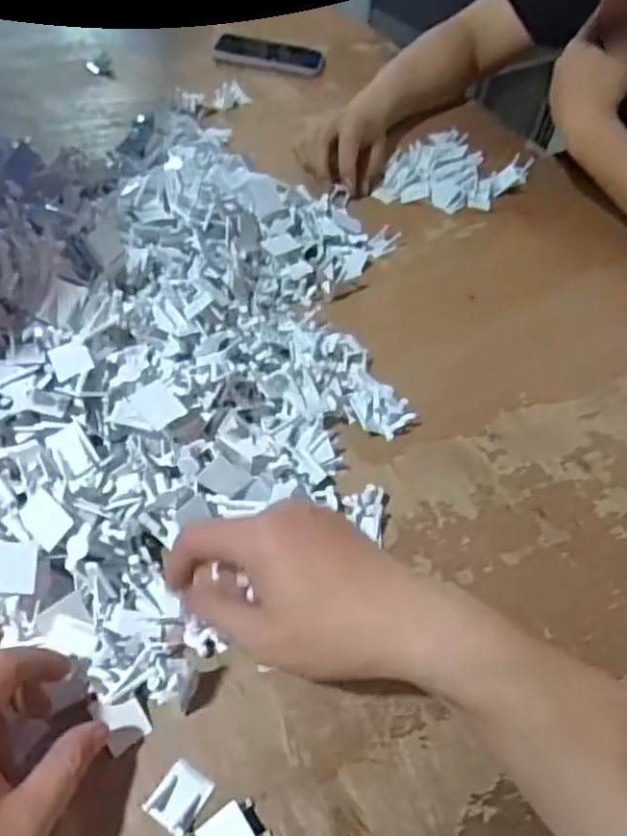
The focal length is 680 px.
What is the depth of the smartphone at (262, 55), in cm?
92.3
